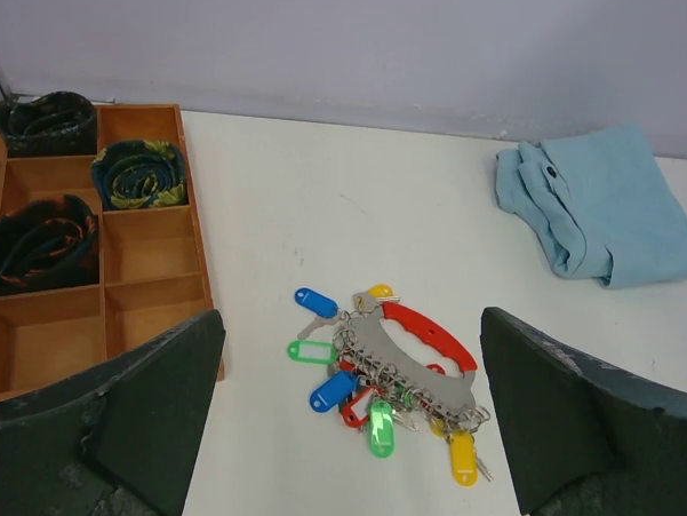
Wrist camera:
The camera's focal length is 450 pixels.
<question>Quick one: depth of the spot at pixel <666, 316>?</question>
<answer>about 0.547 meters</answer>
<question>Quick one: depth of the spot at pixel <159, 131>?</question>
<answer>about 0.554 meters</answer>
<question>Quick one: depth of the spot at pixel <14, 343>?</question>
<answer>about 0.384 meters</answer>
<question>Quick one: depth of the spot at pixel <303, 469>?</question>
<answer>about 0.370 meters</answer>
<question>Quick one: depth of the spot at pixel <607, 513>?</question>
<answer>about 0.073 meters</answer>
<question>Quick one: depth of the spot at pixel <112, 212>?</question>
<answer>about 0.429 meters</answer>
